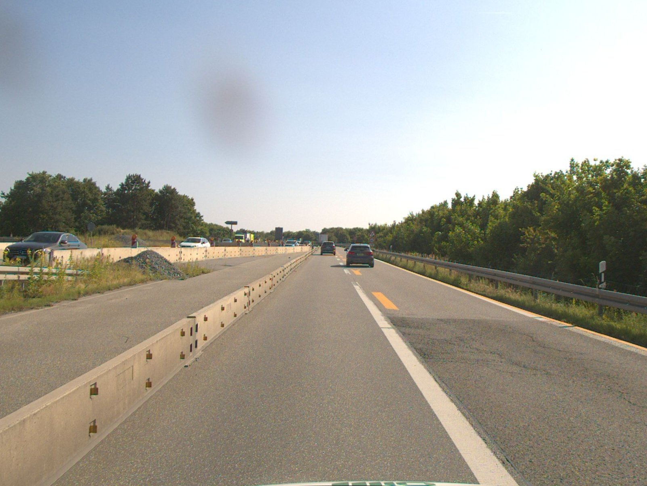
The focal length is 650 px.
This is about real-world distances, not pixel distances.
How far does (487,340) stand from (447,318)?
3130mm

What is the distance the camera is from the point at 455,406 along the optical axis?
6023mm

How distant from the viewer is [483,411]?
19.4 ft

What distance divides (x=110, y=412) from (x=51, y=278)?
13.2m

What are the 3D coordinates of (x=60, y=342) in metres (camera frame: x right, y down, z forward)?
(-3.83, 1.38, 9.70)

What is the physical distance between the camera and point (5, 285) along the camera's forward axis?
14324 mm

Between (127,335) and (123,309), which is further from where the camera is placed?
(123,309)

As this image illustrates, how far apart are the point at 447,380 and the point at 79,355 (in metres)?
4.73

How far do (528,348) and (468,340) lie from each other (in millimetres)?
1069

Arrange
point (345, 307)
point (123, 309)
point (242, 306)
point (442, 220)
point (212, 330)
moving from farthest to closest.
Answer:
point (442, 220)
point (345, 307)
point (123, 309)
point (242, 306)
point (212, 330)

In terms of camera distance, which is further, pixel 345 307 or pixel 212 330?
pixel 345 307

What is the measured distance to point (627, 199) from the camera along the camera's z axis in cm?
2334

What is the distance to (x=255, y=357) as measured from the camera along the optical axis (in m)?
8.71

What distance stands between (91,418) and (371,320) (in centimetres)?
868

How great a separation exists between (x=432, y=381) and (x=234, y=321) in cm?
569

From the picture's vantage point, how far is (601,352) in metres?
9.80

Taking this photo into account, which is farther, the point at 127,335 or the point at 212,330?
the point at 127,335

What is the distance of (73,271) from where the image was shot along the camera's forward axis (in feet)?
65.3

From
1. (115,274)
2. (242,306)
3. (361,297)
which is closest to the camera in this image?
(242,306)

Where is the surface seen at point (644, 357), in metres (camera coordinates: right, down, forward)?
(4.79, 1.62, 9.57)

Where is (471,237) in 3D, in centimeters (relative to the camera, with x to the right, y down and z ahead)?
(998, -33, 4364)

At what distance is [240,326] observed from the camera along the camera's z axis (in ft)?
38.4

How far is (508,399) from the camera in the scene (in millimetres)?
6523
